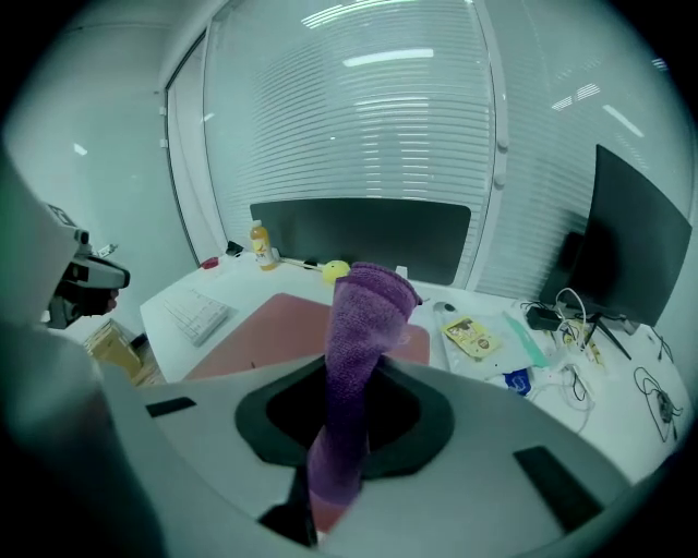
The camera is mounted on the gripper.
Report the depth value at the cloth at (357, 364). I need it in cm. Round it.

8

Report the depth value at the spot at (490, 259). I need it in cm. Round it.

39

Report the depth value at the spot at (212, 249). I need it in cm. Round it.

153

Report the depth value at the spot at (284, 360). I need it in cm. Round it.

29

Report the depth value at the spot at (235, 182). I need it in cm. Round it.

63

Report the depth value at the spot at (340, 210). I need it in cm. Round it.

47

